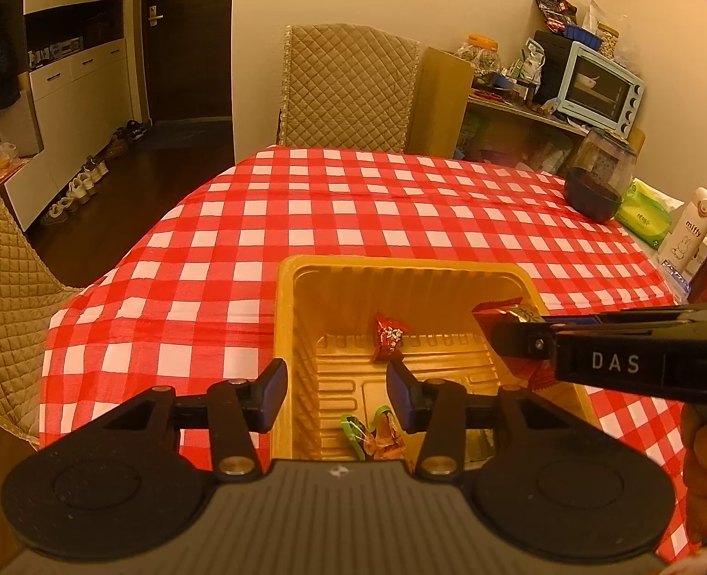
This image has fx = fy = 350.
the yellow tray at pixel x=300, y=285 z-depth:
26 cm
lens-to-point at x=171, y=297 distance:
30 cm
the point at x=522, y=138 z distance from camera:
132 cm
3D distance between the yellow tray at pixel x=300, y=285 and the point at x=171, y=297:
14 cm
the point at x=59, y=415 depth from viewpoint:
21 cm
